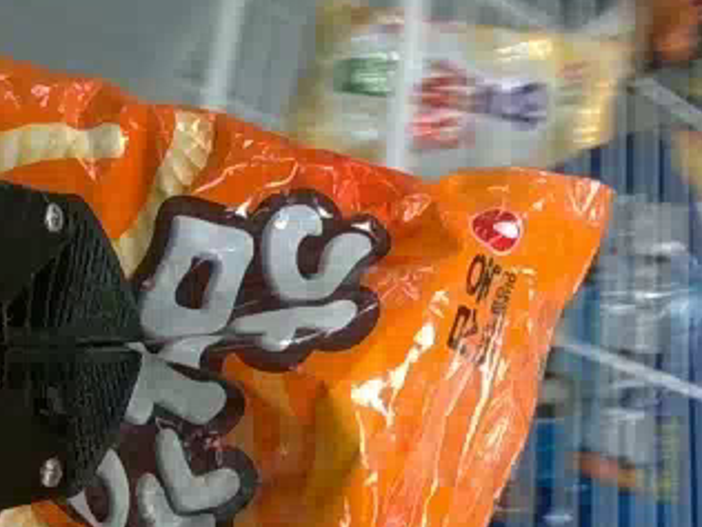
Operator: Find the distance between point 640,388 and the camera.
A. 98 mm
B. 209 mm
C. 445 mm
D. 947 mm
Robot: C. 445 mm
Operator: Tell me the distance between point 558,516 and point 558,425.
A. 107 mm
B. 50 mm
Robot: B. 50 mm
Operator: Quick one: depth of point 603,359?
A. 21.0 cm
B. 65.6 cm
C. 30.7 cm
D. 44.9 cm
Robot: D. 44.9 cm
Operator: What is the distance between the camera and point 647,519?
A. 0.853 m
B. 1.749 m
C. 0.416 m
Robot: C. 0.416 m
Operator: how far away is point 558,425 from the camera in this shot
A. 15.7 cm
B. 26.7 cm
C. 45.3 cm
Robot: C. 45.3 cm
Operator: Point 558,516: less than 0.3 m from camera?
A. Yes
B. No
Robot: B. No
